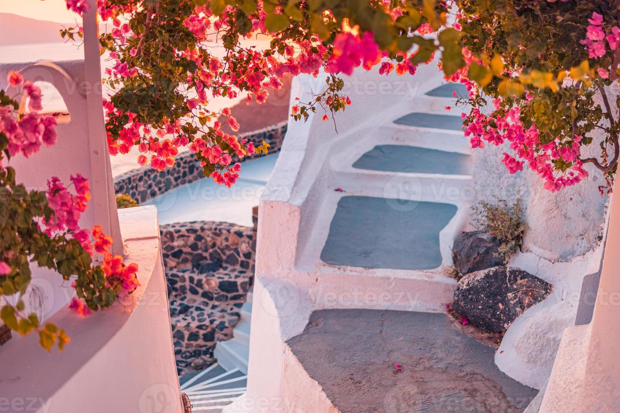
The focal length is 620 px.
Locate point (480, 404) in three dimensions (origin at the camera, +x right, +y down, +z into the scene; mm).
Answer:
(1268, 1474, 4597)

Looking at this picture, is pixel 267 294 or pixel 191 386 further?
pixel 191 386

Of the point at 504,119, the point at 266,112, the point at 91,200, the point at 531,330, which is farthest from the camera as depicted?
the point at 266,112

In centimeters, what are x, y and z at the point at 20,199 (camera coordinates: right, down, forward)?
(-84, -2, 179)

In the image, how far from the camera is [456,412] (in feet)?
14.7

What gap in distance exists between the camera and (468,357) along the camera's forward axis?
5.21 m

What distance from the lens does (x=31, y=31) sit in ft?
35.6

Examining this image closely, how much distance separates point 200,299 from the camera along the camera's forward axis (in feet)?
37.3

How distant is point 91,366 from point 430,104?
8.53m

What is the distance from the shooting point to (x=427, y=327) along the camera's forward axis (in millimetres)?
5707

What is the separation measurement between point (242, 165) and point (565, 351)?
43.8 ft

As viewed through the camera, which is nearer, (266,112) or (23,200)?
(23,200)

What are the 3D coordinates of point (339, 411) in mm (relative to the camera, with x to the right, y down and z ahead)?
(223, 1529, 4600)

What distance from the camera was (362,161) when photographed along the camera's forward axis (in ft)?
27.8

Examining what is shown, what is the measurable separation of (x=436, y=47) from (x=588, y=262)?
4386 millimetres

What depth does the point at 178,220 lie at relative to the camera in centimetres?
1286

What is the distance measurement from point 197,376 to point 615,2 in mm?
8455

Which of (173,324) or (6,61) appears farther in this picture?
(173,324)

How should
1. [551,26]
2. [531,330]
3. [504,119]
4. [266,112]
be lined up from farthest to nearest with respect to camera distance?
[266,112] → [531,330] → [504,119] → [551,26]

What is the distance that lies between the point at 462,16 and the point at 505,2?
853mm

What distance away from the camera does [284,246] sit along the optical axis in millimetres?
6157

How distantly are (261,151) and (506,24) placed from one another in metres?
1.56

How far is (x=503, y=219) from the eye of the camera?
6013mm
